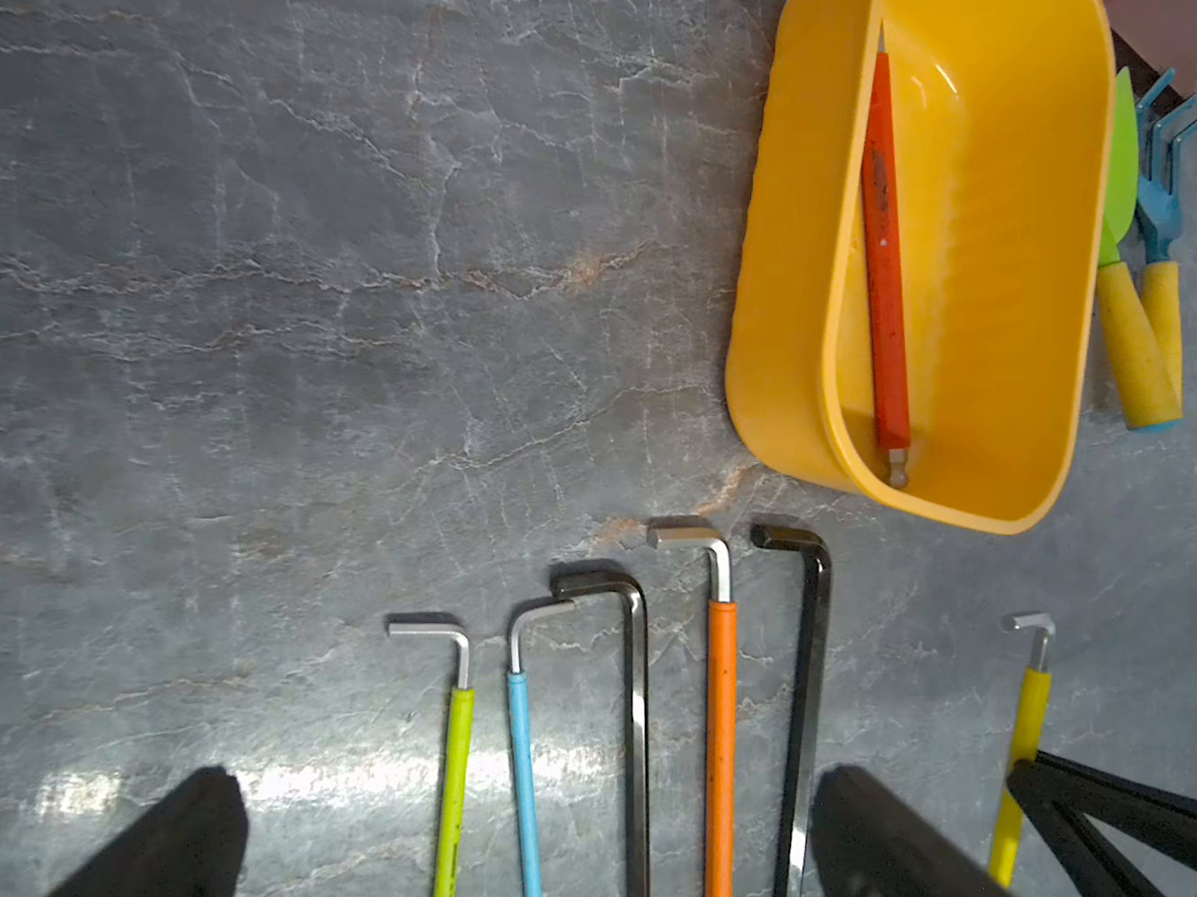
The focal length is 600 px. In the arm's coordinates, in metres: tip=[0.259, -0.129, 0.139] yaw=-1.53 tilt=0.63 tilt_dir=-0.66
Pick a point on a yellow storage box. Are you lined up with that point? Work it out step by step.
Yellow storage box: at (988, 8)
Where the gripper would land if lowered straight down: (362, 615)
Gap right in the picture ≈ 0.284 m
Gap up in the picture ≈ 0.252 m
Picture right, in the arm's axes = (cos(yaw), sin(yaw)) = (cos(-1.53), sin(-1.53)) = (0.041, -0.999)
Picture up, in the arm's axes = (-sin(yaw), cos(yaw)) = (0.999, 0.041)
Move = gap right × picture right + gap up × picture up = 0.284 × (0.041, -0.999) + 0.252 × (0.999, 0.041) = (0.263, -0.273) m
Target = tip + move = (0.259, -0.129) + (0.263, -0.273) = (0.522, -0.402) m
Distance to move = √(0.263² + (-0.273)²) = 0.379 m
Lined up (within 0.02 m)? 0.379 ≥ 0.02, so no
